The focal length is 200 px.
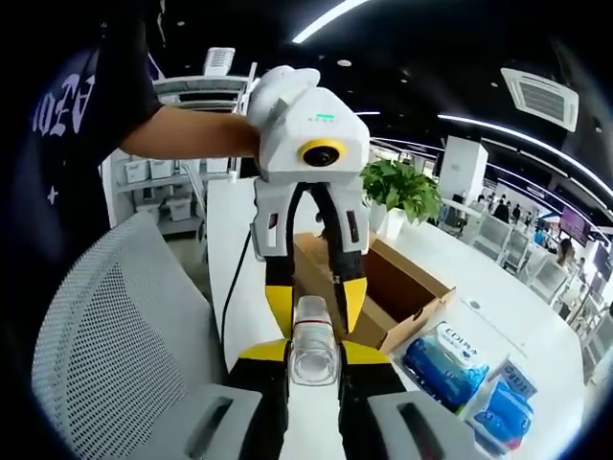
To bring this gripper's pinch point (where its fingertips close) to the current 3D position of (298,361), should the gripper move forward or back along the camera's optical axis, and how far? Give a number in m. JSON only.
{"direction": "back", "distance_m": 0.029}

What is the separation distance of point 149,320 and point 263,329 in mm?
190

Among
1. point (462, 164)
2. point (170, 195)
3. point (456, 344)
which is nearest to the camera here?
point (456, 344)

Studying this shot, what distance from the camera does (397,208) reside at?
70.1cm

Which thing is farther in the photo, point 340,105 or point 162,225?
point 162,225

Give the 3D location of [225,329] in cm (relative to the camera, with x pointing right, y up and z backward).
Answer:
(-14.7, -13.3, -29.0)

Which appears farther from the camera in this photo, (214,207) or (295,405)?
(214,207)

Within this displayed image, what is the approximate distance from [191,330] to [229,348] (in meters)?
0.065

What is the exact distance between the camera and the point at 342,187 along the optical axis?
0.154m

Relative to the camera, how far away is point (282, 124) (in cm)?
9.5

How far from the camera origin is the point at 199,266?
167.3 cm

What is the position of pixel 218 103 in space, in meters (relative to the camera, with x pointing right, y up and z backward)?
(-1.540, 2.316, -2.340)

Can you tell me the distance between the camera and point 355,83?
3059 millimetres

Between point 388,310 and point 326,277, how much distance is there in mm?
168

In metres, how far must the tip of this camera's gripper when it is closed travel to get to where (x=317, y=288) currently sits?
0.225

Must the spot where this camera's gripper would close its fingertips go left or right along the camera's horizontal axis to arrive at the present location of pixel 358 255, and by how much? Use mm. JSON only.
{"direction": "right", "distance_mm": 23}

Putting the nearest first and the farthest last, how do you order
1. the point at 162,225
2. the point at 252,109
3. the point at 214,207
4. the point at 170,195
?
the point at 252,109 < the point at 214,207 < the point at 162,225 < the point at 170,195

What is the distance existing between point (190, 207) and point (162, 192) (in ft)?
2.671

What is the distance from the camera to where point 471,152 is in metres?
3.816

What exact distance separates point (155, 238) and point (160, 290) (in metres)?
0.077

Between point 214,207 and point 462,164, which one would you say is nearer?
point 214,207

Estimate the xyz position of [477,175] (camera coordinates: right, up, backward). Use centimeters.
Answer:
(450.6, 200.9, -402.4)

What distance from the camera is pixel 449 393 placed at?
193 mm

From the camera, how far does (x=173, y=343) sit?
174mm

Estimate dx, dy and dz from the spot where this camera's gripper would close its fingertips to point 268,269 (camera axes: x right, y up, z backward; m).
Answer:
(-0.046, 0.039, -0.021)

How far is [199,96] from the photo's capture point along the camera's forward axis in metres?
2.104

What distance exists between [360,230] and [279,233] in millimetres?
64
